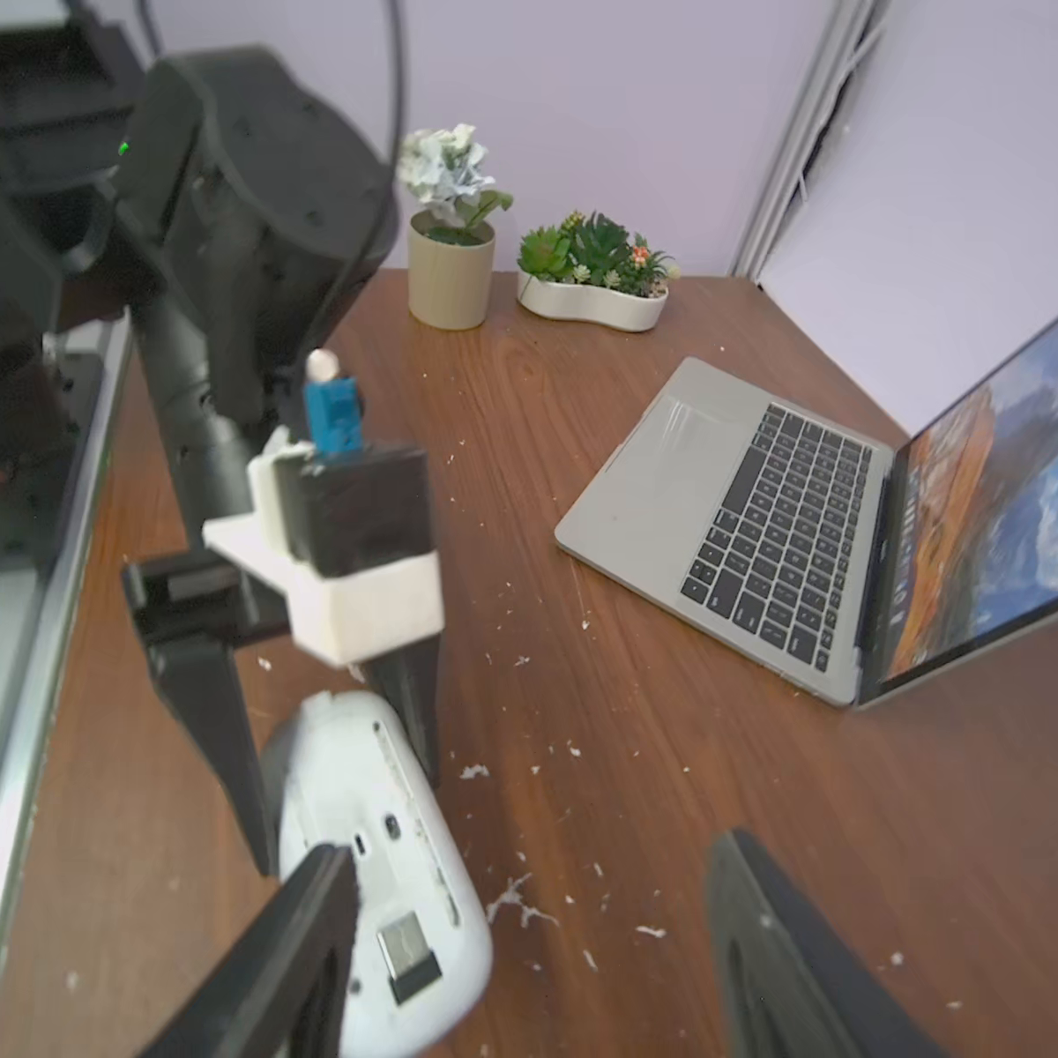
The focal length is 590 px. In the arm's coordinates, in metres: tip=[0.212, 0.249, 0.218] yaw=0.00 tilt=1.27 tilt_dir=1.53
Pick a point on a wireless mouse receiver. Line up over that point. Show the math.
Wireless mouse receiver: at (413, 960)
Going straight down, the gripper lands at: (466, 1013)
Gap right in the image ≈ -0.016 m
Gap up in the image ≈ 0.011 m
Image right, in the arm's axes = (cos(yaw), sin(yaw)) = (cos(0.00), sin(0.00)) = (1.000, 0.000)
Image up, in the arm's axes = (-sin(yaw), cos(yaw)) = (0.000, 1.000)
Move = gap right · image right + gap up · image up = -0.016 · (1.000, 0.000) + 0.011 · (0.000, 1.000) = (-0.016, 0.011) m
Target = tip + move = (0.212, 0.249) + (-0.016, 0.011) = (0.196, 0.260) m
Distance to move = √((-0.016)² + 0.011²) = 0.019 m
Already lined up (within 0.02 m)? 0.019 < 0.02, so yes
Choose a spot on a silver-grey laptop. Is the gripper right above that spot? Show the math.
Silver-grey laptop: at (739, 512)
Going straight down, the gripper lands at: (466, 1013)
Gap right in the image ≈ 0.199 m
Gap up in the image ≈ 0.307 m
Image right, in the arm's axes = (cos(yaw), sin(yaw)) = (cos(0.00), sin(0.00)) = (1.000, 0.000)
Image up, in the arm's axes = (-sin(yaw), cos(yaw)) = (0.000, 1.000)
Move = gap right · image right + gap up · image up = 0.199 · (1.000, 0.000) + 0.307 · (0.000, 1.000) = (0.199, 0.307) m
Target = tip + move = (0.212, 0.249) + (0.199, 0.307) = (0.411, 0.556) m
Distance to move = √(0.199² + 0.307²) = 0.366 m
Lined up (within 0.02 m)? 0.366 ≥ 0.02, so no
